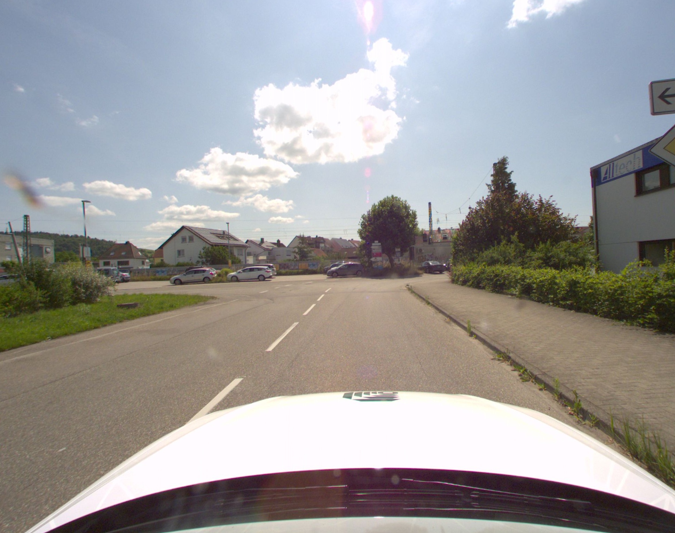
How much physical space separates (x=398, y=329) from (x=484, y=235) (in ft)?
43.2

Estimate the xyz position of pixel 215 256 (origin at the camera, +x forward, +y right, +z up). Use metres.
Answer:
(63.33, -21.75, 1.75)

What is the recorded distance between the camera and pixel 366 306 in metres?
12.0

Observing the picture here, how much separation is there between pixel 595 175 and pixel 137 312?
21201mm

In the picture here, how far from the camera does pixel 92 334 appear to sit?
1022 cm

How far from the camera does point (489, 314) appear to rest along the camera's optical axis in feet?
27.0

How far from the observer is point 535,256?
1508 cm

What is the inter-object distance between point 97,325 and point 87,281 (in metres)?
9.44

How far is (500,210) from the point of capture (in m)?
18.4

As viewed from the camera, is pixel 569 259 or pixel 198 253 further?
pixel 198 253

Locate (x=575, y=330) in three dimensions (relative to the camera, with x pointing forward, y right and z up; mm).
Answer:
(5826, 4364, -1153)

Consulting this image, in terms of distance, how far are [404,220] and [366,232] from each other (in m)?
4.86

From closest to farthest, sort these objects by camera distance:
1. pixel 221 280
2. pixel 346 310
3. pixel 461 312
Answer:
pixel 461 312 → pixel 346 310 → pixel 221 280

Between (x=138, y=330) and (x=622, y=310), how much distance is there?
12.1 m

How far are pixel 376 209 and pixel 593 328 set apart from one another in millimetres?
32886

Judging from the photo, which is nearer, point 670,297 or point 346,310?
point 670,297

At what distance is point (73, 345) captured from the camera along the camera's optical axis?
864 centimetres

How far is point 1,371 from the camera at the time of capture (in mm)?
6659

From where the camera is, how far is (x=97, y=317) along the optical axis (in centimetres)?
1240

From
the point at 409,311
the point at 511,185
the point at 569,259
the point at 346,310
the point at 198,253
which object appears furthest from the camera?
the point at 198,253

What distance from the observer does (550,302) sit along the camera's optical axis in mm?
8793

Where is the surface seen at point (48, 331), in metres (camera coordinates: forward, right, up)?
(10.36, -8.13, -1.81)

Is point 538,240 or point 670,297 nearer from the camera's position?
point 670,297
